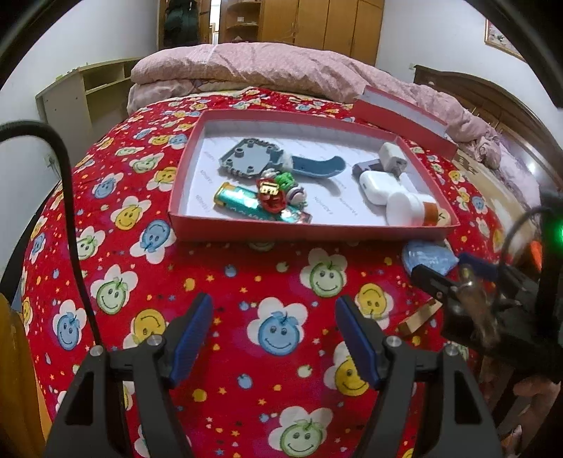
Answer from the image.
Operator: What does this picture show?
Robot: It shows an open red and white box of small objects on a bed with a red flower-patterned spread, with black gripper fingers in the foreground.
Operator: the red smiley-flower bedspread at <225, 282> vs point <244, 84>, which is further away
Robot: Point <244, 84>
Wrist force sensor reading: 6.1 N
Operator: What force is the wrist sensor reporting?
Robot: 6.1 N
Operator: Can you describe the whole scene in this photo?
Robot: A bed is covered with a red spread patterned with smiling flowers, and an open red box with a white inside sits on it holding an assortment of small items. Black gripper fingers reach in from the bottom of the view, and more black equipment is at the right. A bunched pink cover, wooden furniture and pale walls are in the background.
